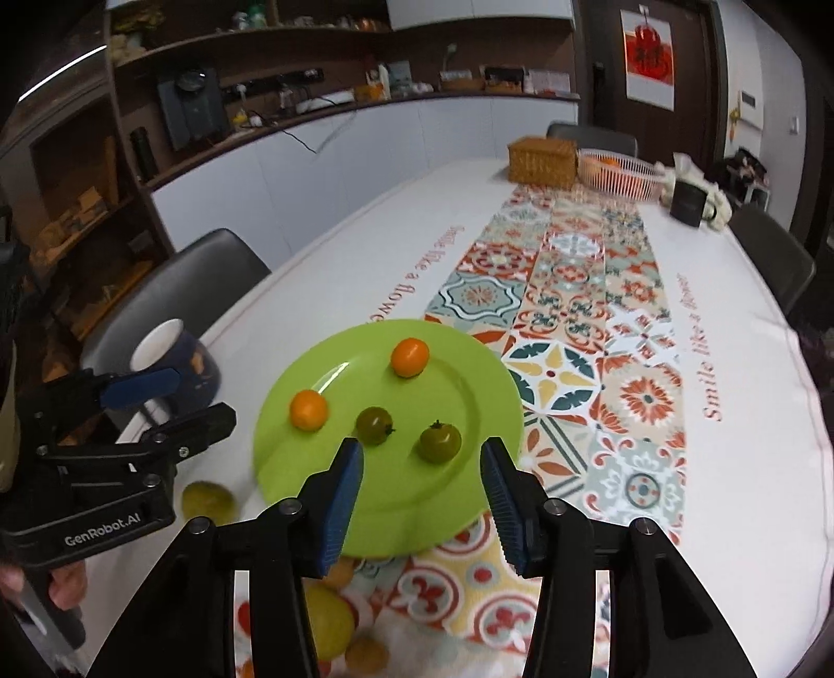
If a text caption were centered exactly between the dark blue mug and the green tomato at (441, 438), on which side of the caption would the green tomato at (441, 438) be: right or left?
right
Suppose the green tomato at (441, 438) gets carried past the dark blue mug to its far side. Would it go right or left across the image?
left
